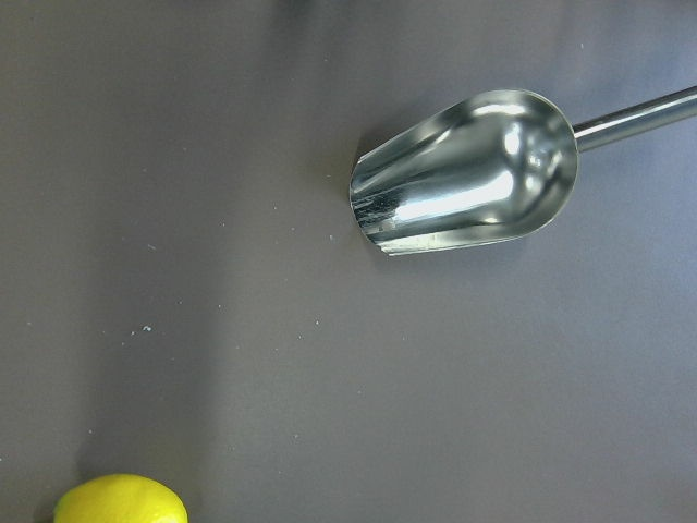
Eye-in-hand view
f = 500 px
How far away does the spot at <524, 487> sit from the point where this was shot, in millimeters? 395 millimeters.
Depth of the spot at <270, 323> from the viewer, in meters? 0.361 meters.
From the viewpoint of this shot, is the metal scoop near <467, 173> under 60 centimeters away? Yes.
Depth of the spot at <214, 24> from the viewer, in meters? 0.334 meters.
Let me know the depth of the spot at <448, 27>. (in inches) 13.7 inches.
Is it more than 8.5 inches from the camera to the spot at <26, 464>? Yes.
